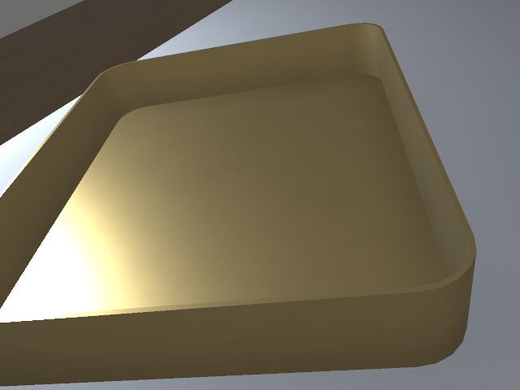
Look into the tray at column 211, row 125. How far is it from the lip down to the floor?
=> 5cm
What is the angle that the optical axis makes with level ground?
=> 37°
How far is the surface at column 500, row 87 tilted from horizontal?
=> 0°
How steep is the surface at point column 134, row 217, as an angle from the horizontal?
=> 0°
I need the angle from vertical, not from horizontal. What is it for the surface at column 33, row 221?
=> 0°
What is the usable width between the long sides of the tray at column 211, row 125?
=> 29cm
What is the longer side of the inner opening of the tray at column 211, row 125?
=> 34cm
